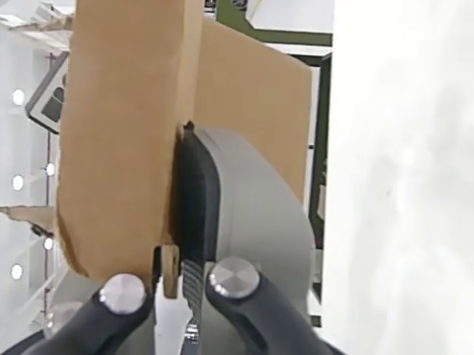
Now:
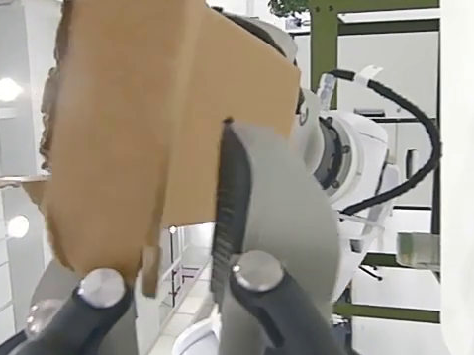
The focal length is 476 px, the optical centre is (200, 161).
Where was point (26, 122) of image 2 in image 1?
out of view
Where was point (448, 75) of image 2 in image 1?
[335, 105]
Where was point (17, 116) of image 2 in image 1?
out of view
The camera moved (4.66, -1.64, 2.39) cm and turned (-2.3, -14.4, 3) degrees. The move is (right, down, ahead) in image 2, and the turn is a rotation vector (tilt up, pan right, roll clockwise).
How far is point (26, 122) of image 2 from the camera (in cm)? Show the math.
Match in image 1: out of view, so can't triangulate
Depth ≈ 514.3 cm
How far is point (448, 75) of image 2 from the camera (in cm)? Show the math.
Match in image 1: (335, 105)
Lens distortion: too large to triangulate
Depth ≈ 54.1 cm
